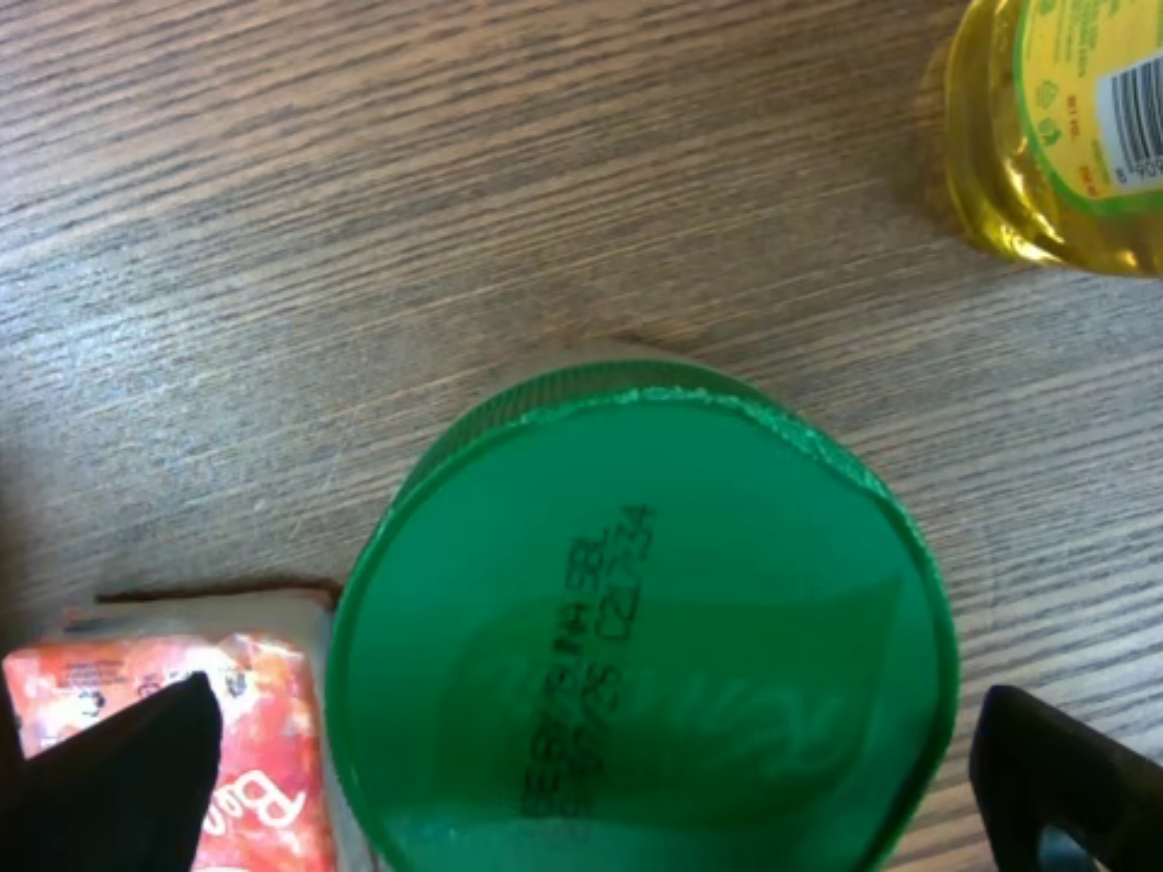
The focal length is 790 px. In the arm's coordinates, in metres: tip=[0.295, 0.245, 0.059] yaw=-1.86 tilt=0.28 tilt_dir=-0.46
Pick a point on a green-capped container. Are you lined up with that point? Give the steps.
Green-capped container: at (652, 633)
Going straight down, the gripper lands at: (593, 722)
Gap right in the picture ≈ 0.005 m
Gap up in the picture ≈ 0.017 m
Picture right, in the arm's axes = (cos(yaw), sin(yaw)) = (cos(-1.86), sin(-1.86)) = (-0.285, -0.958)
Picture up, in the arm's axes = (-sin(yaw), cos(yaw)) = (0.958, -0.285)
Move = gap right × picture right + gap up × picture up = 0.005 × (-0.285, -0.958) + 0.017 × (0.958, -0.285) = (0.015, -0.010) m
New position = tip + move = (0.295, 0.245) + (0.015, -0.010) = (0.310, 0.235) m
Distance to move = √(0.015² + (-0.010)²) = 0.018 m
Lined up (within 0.02 m)? 0.018 < 0.02, so yes
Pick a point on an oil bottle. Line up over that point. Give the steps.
Oil bottle: at (1149, 134)
Going straight down, the gripper lands at: (593, 722)
Gap right in the picture ≈ 0.074 m
Gap up in the picture ≈ 0.073 m
Picture right, in the arm's axes = (cos(yaw), sin(yaw)) = (cos(-1.86), sin(-1.86)) = (-0.285, -0.958)
Picture up, in the arm's axes = (-sin(yaw), cos(yaw)) = (0.958, -0.285)
Move = gap right × picture right + gap up × picture up = 0.074 × (-0.285, -0.958) + 0.073 × (0.958, -0.285) = (0.049, -0.092) m
New position = tip + move = (0.295, 0.245) + (0.049, -0.092) = (0.344, 0.153) m
Distance to move = √(0.049² + (-0.092)²) = 0.104 m
Already lined up (within 0.02 m)? 0.104 ≥ 0.02, so no
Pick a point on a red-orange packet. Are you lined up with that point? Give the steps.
Red-orange packet: at (270, 756)
Going straight down, the gripper lands at: (593, 722)
Gap right in the picture ≈ -0.056 m
Gap up in the picture ≈ -0.029 m
Picture right, in the arm's axes = (cos(yaw), sin(yaw)) = (cos(-1.86), sin(-1.86)) = (-0.285, -0.958)
Picture up, in the arm's axes = (-sin(yaw), cos(yaw)) = (0.958, -0.285)
Move = gap right × picture right + gap up × picture up = -0.056 × (-0.285, -0.958) + (-0.029) × (0.958, -0.285) = (-0.012, 0.062) m
New position = tip + move = (0.295, 0.245) + (-0.012, 0.062) = (0.283, 0.307) m
Distance to move = √((-0.012)² + 0.062²) = 0.063 m
Lined up (within 0.02 m)? 0.063 ≥ 0.02, so no
